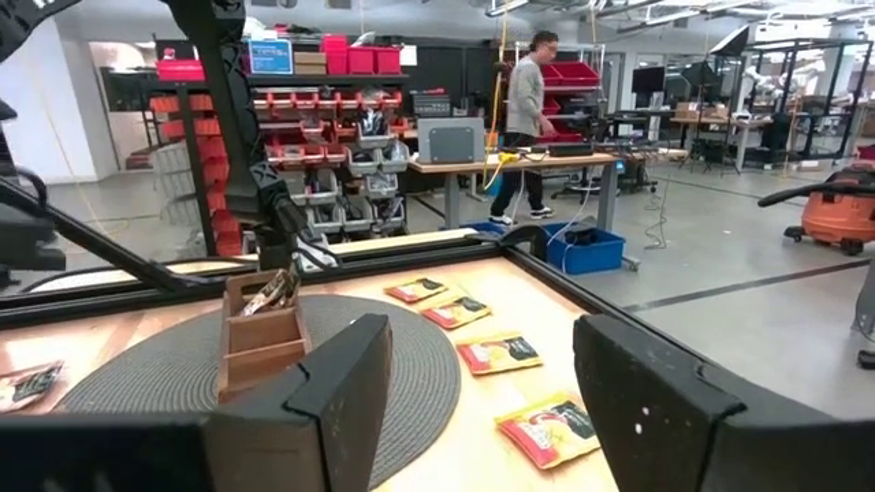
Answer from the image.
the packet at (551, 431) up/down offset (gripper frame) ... down 0.208 meters
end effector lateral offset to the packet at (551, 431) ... right 0.079 meters
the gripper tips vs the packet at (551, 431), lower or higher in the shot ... higher
